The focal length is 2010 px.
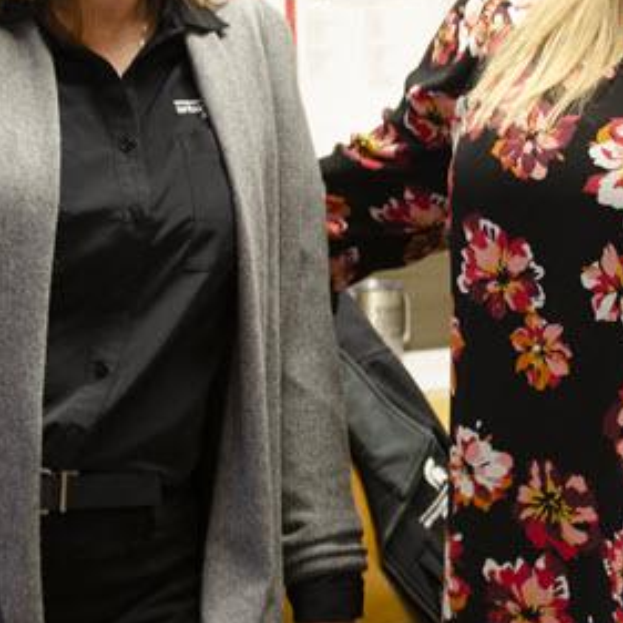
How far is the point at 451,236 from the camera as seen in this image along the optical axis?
1.78 metres

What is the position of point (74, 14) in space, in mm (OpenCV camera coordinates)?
(-221, -277, 1885)

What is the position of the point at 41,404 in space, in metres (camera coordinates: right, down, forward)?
(-0.24, 0.08, 1.76)

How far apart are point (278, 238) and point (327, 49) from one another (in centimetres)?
135

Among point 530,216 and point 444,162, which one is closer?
point 530,216

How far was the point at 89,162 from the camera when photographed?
180cm

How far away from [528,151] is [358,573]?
0.51m

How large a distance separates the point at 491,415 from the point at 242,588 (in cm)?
30

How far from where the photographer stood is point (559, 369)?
1.69 metres

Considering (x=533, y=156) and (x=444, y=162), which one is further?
(x=444, y=162)

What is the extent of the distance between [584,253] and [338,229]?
1.47ft

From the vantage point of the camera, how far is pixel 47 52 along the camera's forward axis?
1833 millimetres

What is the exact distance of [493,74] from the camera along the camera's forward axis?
1.79 meters

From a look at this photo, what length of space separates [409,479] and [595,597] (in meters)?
0.44

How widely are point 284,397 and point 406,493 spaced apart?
0.25 meters

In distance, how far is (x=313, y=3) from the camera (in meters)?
3.20

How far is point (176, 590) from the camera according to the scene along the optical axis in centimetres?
187

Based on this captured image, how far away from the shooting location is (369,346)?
7.10 ft

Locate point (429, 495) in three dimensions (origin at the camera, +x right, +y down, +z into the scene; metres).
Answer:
(0.13, 0.20, 2.14)

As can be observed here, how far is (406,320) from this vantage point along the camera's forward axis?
319 cm
